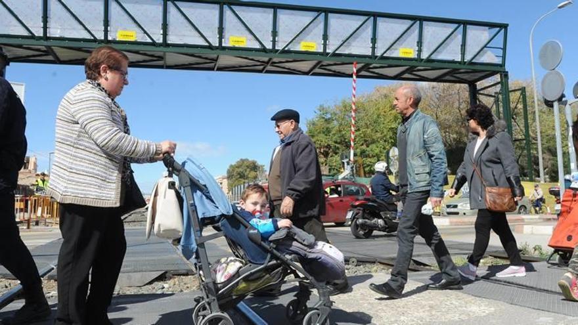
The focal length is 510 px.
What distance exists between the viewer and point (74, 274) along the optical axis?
9.95 feet

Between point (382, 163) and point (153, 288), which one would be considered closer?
point (153, 288)

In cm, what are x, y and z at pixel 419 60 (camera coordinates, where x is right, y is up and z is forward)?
(471, 370, 1828)

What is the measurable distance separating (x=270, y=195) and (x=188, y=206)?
1.89 metres

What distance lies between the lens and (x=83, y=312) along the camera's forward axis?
122 inches

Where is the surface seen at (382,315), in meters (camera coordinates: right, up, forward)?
(0.73, -1.19, 3.93)

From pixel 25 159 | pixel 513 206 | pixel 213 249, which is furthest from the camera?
pixel 213 249

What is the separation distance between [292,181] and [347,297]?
1158 mm

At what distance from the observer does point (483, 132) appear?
5.49 m

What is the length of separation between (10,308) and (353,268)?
3908mm

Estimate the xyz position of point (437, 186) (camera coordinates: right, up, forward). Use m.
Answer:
(1.35, -0.21, 4.60)

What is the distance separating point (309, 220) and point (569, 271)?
222 cm

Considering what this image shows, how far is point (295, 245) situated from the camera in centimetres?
327

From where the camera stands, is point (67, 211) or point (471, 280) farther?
point (471, 280)

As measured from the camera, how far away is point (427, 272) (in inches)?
228

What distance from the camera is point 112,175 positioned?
3162 millimetres

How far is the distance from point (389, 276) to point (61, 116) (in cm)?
391

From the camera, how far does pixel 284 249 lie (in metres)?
3.26

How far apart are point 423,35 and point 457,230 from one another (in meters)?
7.88

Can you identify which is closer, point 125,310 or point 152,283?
point 125,310

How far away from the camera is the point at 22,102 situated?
12.9ft

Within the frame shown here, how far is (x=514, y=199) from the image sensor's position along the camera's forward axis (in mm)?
5180

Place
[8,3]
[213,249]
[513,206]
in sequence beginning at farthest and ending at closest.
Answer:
[8,3], [213,249], [513,206]
